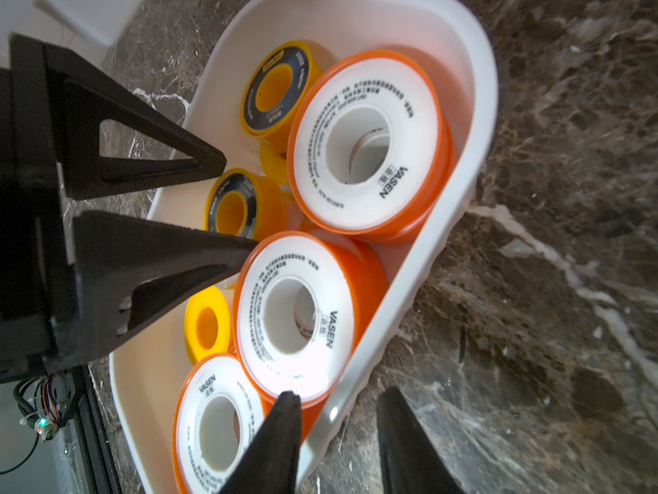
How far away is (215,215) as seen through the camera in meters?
0.172

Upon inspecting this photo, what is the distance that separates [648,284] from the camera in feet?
0.329

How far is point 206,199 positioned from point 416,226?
5.64 inches

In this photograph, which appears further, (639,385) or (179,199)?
(179,199)

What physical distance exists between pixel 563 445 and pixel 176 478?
18.8 centimetres

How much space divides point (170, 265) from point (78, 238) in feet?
0.094

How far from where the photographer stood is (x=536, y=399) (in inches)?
4.53

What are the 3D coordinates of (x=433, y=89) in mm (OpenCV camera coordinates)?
(38, -53, 99)

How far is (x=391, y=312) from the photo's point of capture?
91 millimetres

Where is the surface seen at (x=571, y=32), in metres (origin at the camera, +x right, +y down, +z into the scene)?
(0.111, -0.091, 0.122)

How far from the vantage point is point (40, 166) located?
0.089 meters

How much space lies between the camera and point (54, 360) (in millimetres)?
105

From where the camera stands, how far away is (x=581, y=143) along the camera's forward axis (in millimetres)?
116

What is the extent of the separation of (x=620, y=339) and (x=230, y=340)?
0.639ft

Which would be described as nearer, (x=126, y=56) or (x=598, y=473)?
(x=598, y=473)

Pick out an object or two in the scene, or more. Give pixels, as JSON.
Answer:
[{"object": "black ring", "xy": [240, 205]}]

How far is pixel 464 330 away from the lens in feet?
0.436
